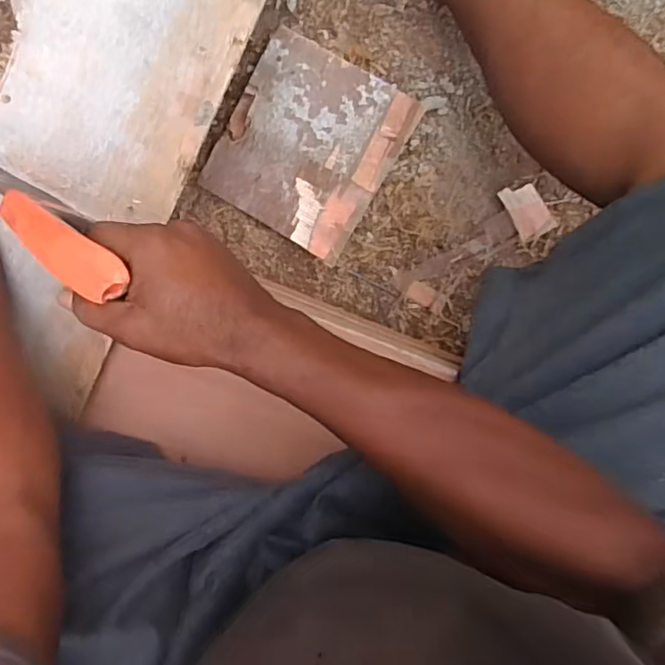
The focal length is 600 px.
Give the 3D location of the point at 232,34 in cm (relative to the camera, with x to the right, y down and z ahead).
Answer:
(-8.1, -24.4, 45.5)

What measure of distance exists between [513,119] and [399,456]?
36.2cm

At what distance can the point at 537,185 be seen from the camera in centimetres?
69.7

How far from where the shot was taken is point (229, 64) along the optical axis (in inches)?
18.14

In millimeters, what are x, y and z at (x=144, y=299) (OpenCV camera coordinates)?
(-106, -19, 326)

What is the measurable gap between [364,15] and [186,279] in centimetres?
45.5

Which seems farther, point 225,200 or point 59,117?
point 225,200

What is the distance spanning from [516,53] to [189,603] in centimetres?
51.2

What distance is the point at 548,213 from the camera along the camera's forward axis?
27.37 inches

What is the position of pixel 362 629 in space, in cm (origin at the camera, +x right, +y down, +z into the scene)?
(1.2, 14.5, 32.5)

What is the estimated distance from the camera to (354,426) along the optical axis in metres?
0.33

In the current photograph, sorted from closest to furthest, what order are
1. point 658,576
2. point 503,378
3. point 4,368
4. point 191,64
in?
point 658,576, point 4,368, point 191,64, point 503,378

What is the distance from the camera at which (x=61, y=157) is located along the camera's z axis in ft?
1.54

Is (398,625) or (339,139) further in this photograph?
(339,139)

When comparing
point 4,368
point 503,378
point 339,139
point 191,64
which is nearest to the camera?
point 4,368

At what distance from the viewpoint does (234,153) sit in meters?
0.63

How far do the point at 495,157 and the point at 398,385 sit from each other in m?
0.44

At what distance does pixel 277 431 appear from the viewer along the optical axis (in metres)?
0.54

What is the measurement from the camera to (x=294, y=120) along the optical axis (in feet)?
2.05

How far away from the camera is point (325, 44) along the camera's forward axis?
63.4 cm

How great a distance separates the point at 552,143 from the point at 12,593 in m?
0.50

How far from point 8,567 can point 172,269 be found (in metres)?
0.17

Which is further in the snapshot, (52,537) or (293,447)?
(293,447)
